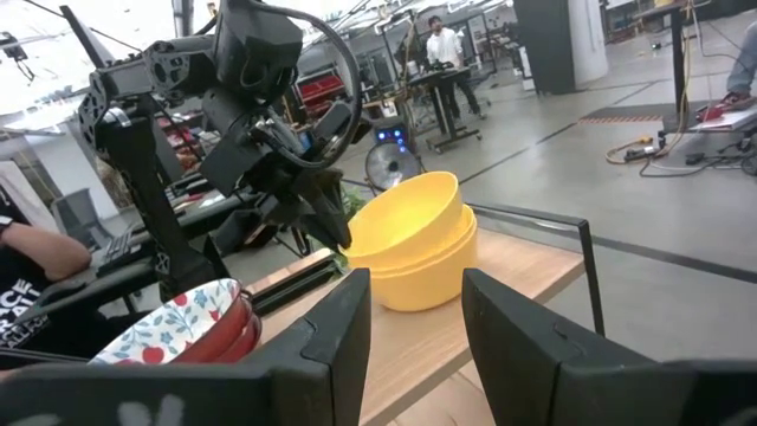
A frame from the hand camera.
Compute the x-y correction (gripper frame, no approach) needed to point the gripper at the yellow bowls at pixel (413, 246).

It's 15 millimetres right and 74 millimetres down.

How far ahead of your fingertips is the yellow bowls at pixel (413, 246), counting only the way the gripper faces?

176 millimetres from the fingertips.

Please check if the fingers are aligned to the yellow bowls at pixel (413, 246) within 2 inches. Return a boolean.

False

